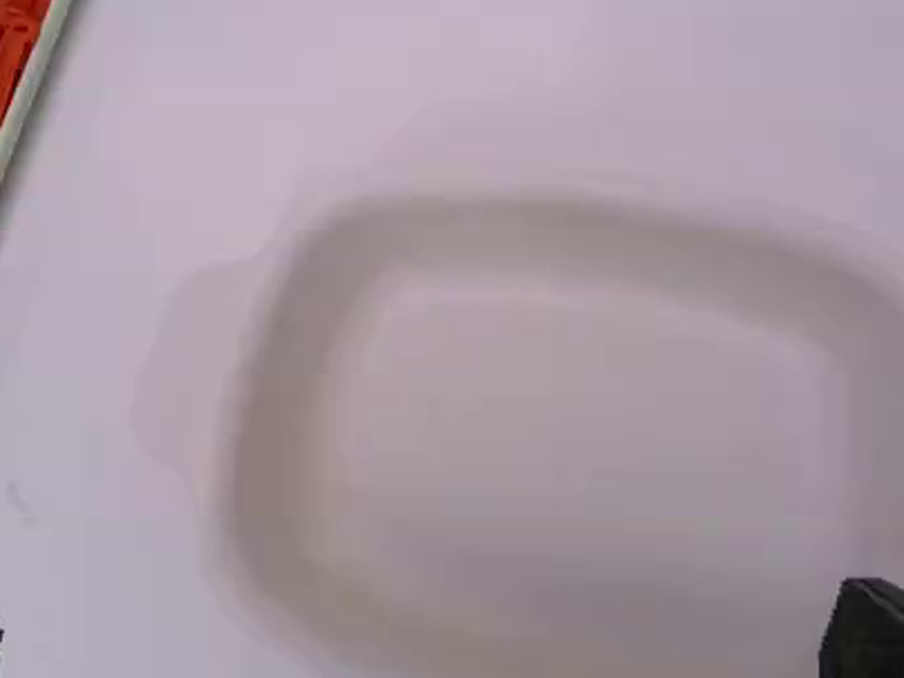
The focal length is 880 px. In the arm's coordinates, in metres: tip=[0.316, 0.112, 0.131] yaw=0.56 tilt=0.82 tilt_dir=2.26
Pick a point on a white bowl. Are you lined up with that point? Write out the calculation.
White bowl: at (587, 417)
Spot straight below the gripper: (502, 636)
Offset right in the picture ≈ 0.028 m
Offset up in the picture ≈ 0.062 m
Picture right, in the arm's axes = (cos(yaw), sin(yaw)) = (cos(0.56), sin(0.56)) = (0.847, 0.531)
Picture up, in the arm's axes = (-sin(yaw), cos(yaw)) = (-0.531, 0.847)
Move = offset right · picture right + offset up · picture up = 0.028 · (0.847, 0.531) + 0.062 · (-0.531, 0.847) = (-0.009, 0.067) m
Goal = tip + move = (0.316, 0.112) + (-0.009, 0.067) = (0.307, 0.179) m
Length of the move = √((-0.009)² + 0.067²) = 0.068 m
Lined up (within 0.02 m)? 0.068 ≥ 0.02, so no
